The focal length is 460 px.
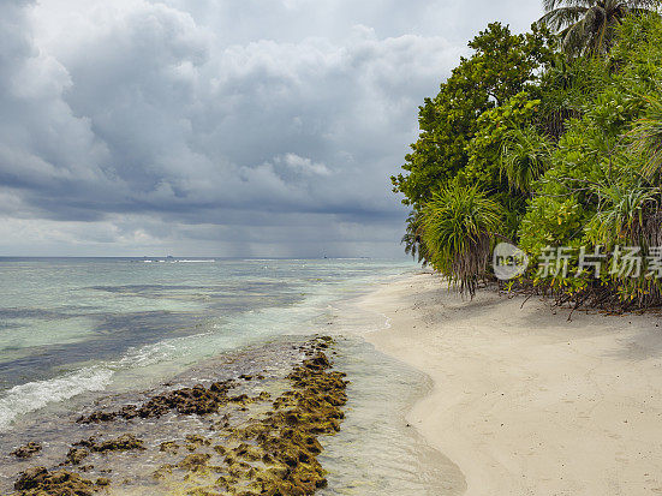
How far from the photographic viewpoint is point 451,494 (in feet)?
15.7

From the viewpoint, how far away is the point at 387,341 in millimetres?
13648

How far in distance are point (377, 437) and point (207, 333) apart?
1146cm

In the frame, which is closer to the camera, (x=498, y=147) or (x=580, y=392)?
(x=580, y=392)

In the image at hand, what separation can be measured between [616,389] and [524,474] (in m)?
3.26

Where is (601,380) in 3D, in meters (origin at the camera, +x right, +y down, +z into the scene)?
(4.31, 2.15, 7.93)

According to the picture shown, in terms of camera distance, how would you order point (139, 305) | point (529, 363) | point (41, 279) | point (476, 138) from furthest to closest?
1. point (41, 279)
2. point (139, 305)
3. point (476, 138)
4. point (529, 363)

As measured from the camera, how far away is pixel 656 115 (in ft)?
31.2

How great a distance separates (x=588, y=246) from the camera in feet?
39.2

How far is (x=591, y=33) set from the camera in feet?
95.8

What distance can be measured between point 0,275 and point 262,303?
65.1 metres

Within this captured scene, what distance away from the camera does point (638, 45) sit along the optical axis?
15093 mm

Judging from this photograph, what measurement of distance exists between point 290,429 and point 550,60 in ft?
64.8

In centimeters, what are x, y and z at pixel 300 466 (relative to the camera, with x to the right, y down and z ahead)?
(-35, 245, 508)

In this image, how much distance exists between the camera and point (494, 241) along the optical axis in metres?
17.2

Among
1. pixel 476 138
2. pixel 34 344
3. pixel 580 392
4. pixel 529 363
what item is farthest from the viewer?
pixel 476 138

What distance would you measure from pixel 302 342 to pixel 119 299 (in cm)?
2259

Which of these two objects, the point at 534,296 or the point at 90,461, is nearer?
the point at 90,461

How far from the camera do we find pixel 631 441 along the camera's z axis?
18.4 feet

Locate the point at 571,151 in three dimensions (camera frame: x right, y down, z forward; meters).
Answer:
(5.95, -2.39, 12.43)

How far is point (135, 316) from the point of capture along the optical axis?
21.8 metres

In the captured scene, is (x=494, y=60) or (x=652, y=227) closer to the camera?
(x=652, y=227)

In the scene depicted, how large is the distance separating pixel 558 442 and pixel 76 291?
140 feet
